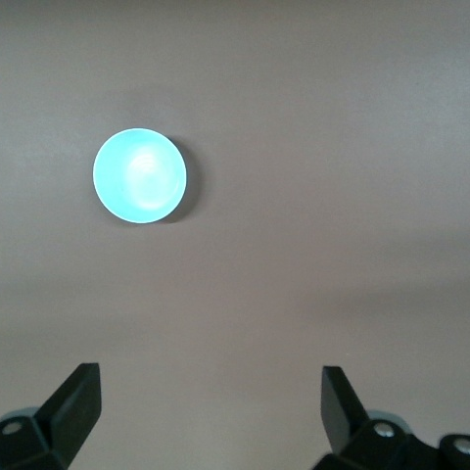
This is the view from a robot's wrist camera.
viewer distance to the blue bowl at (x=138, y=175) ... 51.6cm
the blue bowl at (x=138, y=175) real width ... 12.1cm
